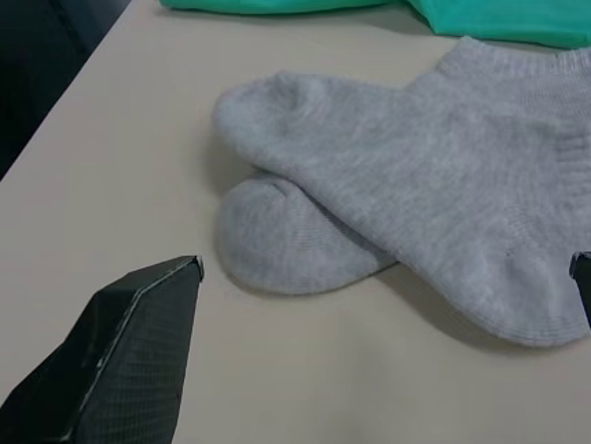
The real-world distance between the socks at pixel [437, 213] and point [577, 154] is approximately 2.6 inches.
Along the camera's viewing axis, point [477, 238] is 7.4 inches out.
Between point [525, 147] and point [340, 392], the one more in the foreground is point [340, 392].
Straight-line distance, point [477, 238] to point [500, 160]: 1.8 inches.
